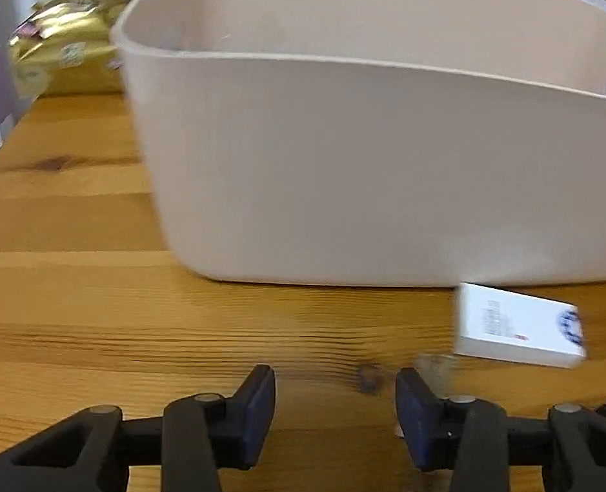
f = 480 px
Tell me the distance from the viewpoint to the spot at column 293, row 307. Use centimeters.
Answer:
around 22.2 centimeters
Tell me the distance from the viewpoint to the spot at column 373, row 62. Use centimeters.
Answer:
around 13.4 centimeters
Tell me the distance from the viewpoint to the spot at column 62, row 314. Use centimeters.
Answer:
around 21.1 centimeters
